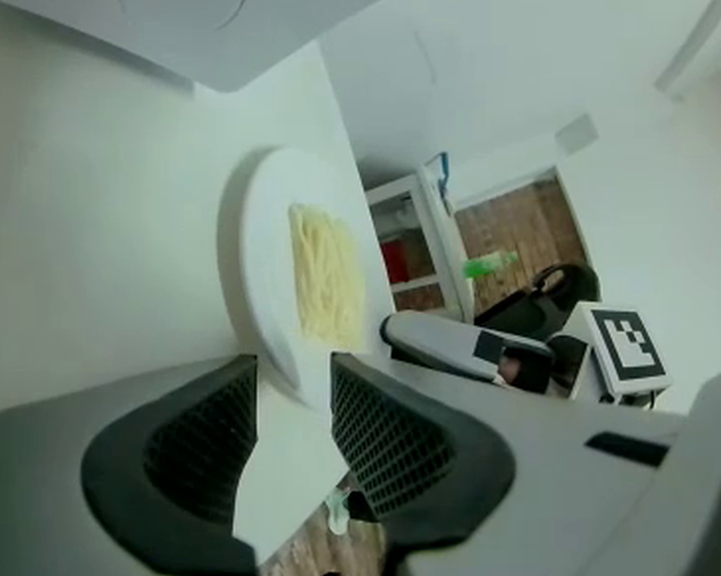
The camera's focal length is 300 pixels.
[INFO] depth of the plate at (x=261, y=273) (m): 0.134
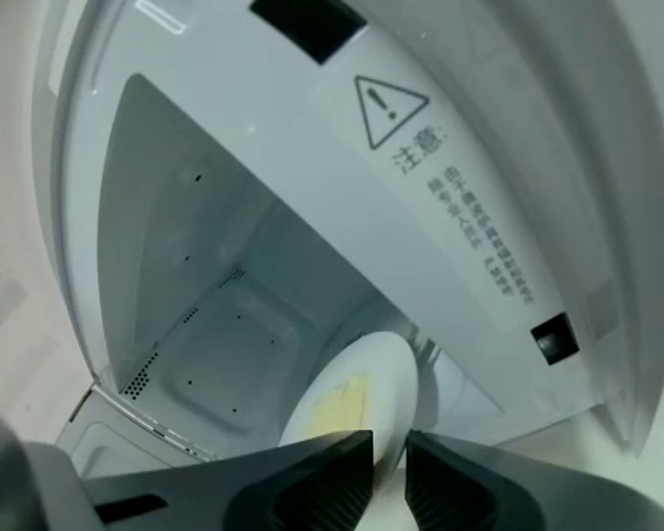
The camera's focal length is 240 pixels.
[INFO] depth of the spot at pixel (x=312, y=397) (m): 0.177
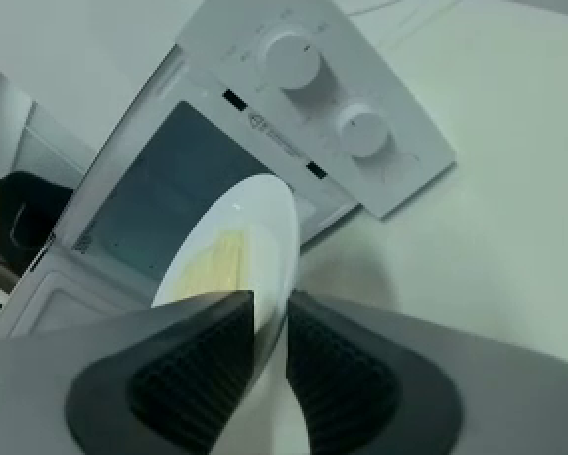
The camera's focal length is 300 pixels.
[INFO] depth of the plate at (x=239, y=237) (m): 0.157
